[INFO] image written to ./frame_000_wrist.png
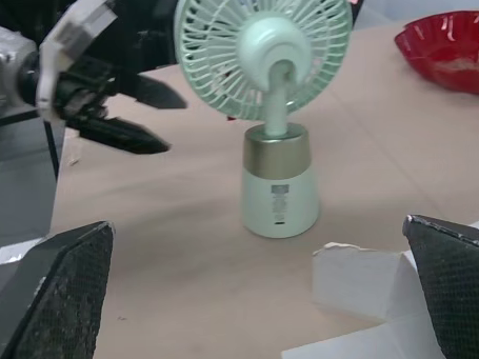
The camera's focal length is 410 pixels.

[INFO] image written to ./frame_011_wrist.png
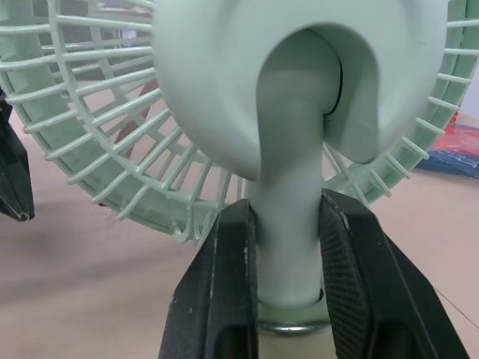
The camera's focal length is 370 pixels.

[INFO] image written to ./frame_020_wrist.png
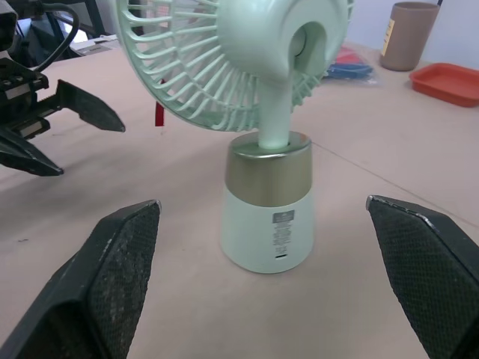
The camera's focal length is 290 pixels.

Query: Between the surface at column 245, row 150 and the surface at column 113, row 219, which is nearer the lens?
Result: The surface at column 113, row 219
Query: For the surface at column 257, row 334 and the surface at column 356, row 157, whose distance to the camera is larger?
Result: The surface at column 356, row 157
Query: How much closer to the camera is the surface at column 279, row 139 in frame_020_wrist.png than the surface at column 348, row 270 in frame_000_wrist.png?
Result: 10.5 cm
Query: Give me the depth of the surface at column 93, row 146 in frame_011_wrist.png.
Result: Approx. 10.2 cm
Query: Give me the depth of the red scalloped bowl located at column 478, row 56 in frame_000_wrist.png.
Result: Approx. 61.5 cm
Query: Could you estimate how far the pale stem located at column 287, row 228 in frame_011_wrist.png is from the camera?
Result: Approx. 9.0 cm
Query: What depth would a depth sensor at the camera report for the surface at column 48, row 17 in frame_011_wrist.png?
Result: Approx. 9.2 cm
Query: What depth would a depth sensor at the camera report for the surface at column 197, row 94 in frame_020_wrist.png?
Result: Approx. 15.9 cm
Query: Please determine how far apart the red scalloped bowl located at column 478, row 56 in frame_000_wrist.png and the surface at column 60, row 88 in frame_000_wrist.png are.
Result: Approx. 58.3 cm
